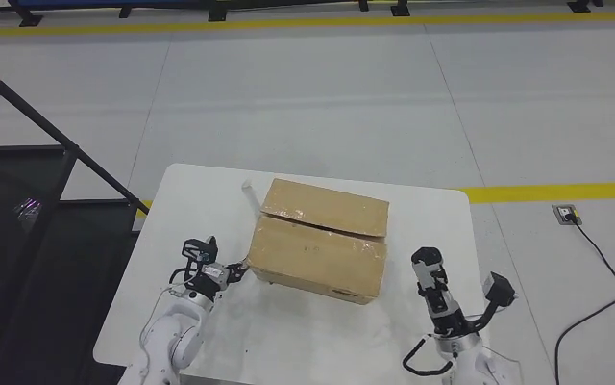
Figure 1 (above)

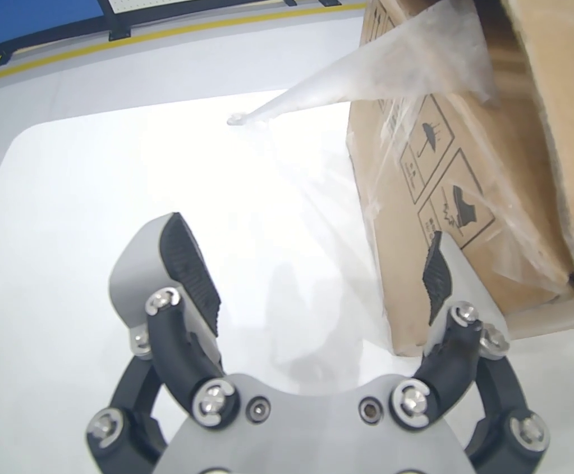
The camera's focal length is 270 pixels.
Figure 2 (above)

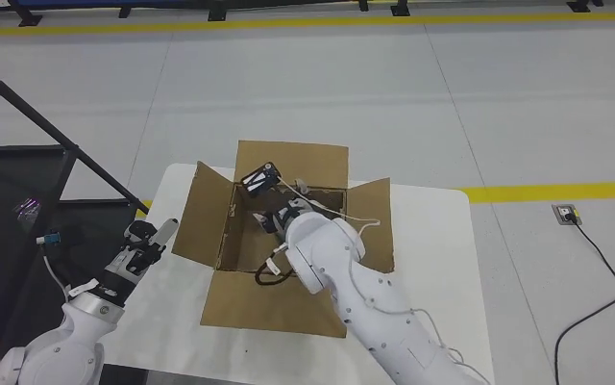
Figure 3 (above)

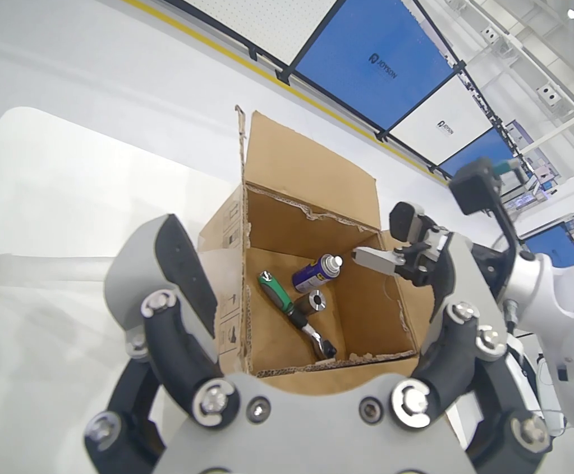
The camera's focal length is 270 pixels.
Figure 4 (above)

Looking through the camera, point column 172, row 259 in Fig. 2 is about 0.1 metres away.
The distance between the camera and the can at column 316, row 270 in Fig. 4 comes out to 0.5 metres.
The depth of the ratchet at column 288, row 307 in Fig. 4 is 0.5 metres.
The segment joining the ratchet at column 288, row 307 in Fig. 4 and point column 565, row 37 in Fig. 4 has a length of 8.7 metres.
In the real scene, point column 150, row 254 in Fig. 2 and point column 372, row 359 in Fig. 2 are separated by 0.2 metres, point to point.
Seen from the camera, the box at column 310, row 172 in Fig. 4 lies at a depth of 0.4 metres.
